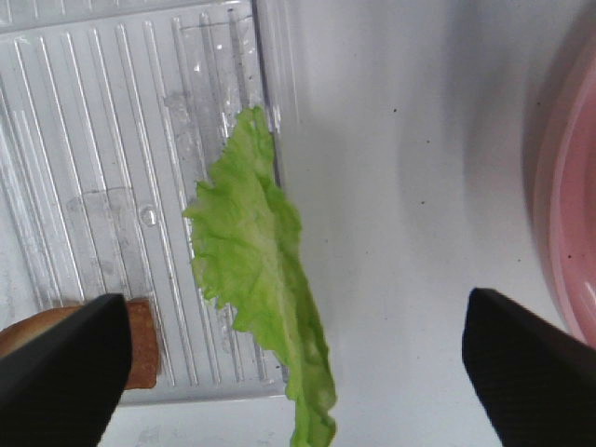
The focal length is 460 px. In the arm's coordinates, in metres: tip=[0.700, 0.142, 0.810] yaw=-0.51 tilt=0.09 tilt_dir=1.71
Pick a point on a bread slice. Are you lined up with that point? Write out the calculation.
Bread slice: pixel (23, 331)
Spot straight below the gripper: (303, 224)
Offset right in the picture ~ -0.118 m
Offset up in the picture ~ -0.047 m
Picture right, in the arm's axes = (cos(yaw), sin(yaw)) = (cos(-0.51), sin(-0.51)) = (0.873, -0.488)
Picture up, in the arm's axes = (-sin(yaw), cos(yaw)) = (0.488, 0.873)
Move = offset right * picture right + offset up * picture up = -0.118 * (0.873, -0.488) + (-0.047) * (0.488, 0.873) = (-0.126, 0.017) m
New position = tip + move = (0.700, 0.142) + (-0.126, 0.017) = (0.574, 0.159) m
Length of the move = sqrt((-0.126)**2 + 0.017**2) = 0.127 m
Lined up (within 0.02 m)? 0.127 >= 0.02, so no
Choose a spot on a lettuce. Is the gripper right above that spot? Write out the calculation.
Lettuce: pixel (247, 267)
Spot straight below the gripper: (303, 224)
Offset right in the picture ~ -0.022 m
Offset up in the picture ~ -0.014 m
Picture right, in the arm's axes = (cos(yaw), sin(yaw)) = (cos(-0.51), sin(-0.51)) = (0.873, -0.488)
Picture up, in the arm's axes = (-sin(yaw), cos(yaw)) = (0.488, 0.873)
Move = offset right * picture right + offset up * picture up = -0.022 * (0.873, -0.488) + (-0.014) * (0.488, 0.873) = (-0.026, -0.001) m
New position = tip + move = (0.700, 0.142) + (-0.026, -0.001) = (0.674, 0.141) m
Length of the move = sqrt((-0.026)**2 + (-0.001)**2) = 0.026 m
Lined up (within 0.02 m)? 0.026 >= 0.02, so no
